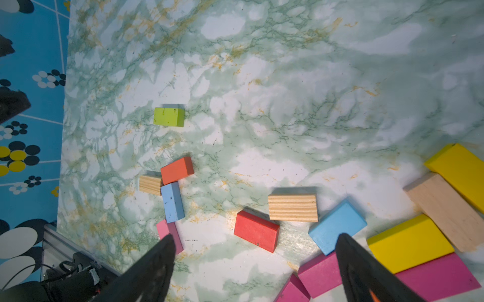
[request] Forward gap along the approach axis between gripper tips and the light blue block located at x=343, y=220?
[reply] Approximately 6.9 centimeters.
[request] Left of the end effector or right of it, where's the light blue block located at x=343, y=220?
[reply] That's right.
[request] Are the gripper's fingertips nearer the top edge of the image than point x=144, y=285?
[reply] Yes.
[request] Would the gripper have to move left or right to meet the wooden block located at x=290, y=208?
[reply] The wooden block located at x=290, y=208? right.
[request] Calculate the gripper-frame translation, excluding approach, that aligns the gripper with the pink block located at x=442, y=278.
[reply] About 17.0 centimeters to the right and 7.8 centimeters down.
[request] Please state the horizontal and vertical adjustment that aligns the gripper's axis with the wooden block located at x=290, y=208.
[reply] In the gripper's frame, pointing the fingers straight at the wooden block located at x=290, y=208 calls for a shift of 4.6 centimeters to the right and 6.5 centimeters down.
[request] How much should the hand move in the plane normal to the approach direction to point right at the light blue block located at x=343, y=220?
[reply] To line the gripper up with the light blue block located at x=343, y=220 in its own frame, it should move 9.9 centimeters to the right and 6.0 centimeters down.
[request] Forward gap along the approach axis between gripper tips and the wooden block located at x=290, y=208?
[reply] 9.1 centimeters from the fingertips.
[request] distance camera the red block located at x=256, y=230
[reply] Estimated at 22.0 centimeters.
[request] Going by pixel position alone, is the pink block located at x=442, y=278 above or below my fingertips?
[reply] The pink block located at x=442, y=278 appears below the fingertips in the photo.
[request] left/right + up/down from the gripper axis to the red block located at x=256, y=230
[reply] To center the red block located at x=256, y=230 on the tool axis, the gripper moves 0.5 centimeters to the right and 10.0 centimeters down.
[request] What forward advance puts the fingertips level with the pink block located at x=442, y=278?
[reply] I'd say 2.5 centimeters.
